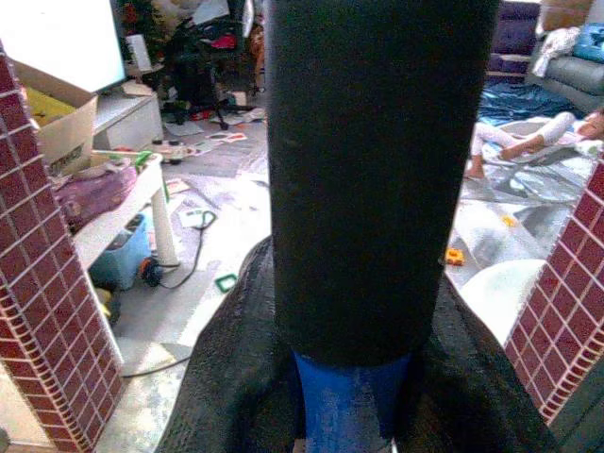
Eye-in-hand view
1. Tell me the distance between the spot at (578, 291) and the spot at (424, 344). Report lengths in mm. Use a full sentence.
The distance of the spot at (578, 291) from the spot at (424, 344) is about 674 mm.
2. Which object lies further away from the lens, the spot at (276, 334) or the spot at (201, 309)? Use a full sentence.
In terms of distance to the camera, between the spot at (276, 334) and the spot at (201, 309) the larger belongs to the spot at (201, 309).
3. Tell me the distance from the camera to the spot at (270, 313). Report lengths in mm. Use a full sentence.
The spot at (270, 313) appears at a camera distance of 63 mm.
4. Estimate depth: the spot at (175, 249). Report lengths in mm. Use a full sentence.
From where the picture was taken, the spot at (175, 249) is about 1277 mm away.
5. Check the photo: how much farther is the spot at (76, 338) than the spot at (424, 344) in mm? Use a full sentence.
The spot at (76, 338) is farther from the camera than the spot at (424, 344) by 673 mm.
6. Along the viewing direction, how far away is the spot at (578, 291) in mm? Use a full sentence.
Seen from the camera, the spot at (578, 291) lies at a depth of 588 mm.
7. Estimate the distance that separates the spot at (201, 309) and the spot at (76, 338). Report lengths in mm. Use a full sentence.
Taking depth into account, the spot at (201, 309) and the spot at (76, 338) are 438 mm apart.
